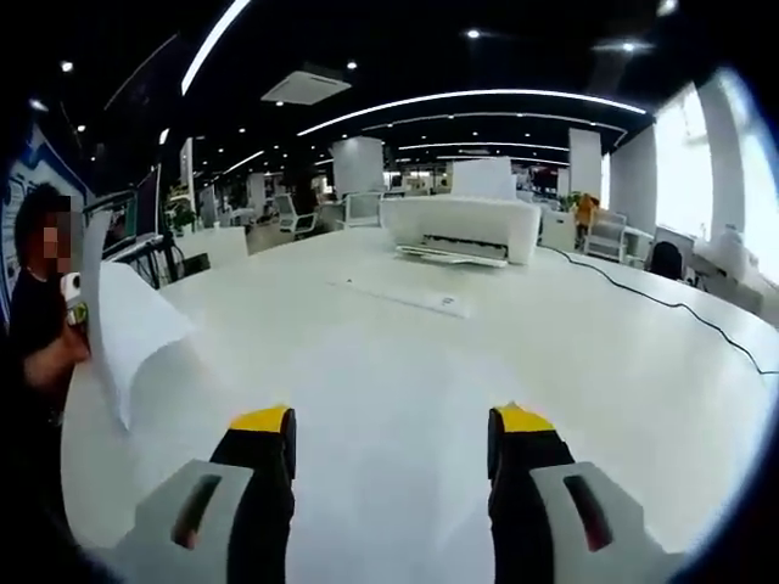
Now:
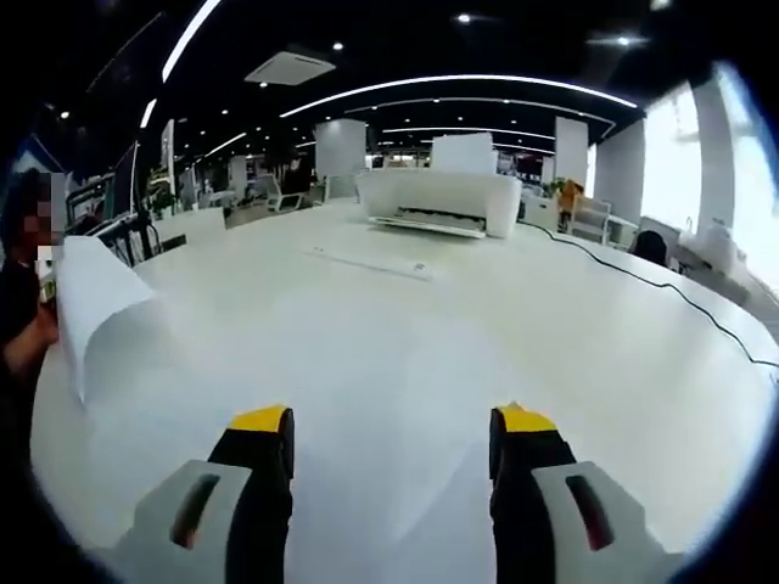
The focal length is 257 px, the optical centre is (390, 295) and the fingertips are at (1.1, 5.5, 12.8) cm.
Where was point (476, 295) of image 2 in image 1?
[500, 328]
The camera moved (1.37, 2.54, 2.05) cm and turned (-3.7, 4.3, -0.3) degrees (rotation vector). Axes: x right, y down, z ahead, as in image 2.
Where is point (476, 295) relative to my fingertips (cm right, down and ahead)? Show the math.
Same point in image 1: (500, 328)
Lens distortion: too large to triangulate
Depth by eye: about 30.0 cm
Right of the camera: about 10.4 cm
Down from the camera: about 0.0 cm
From the fingertips = (right, down, depth) - fingertips = (10.4, 0.0, 30.0) - (1.1, 5.5, 12.8) = (9.3, -5.5, 17.2) cm
Would the fingertips close on that exact spot? no
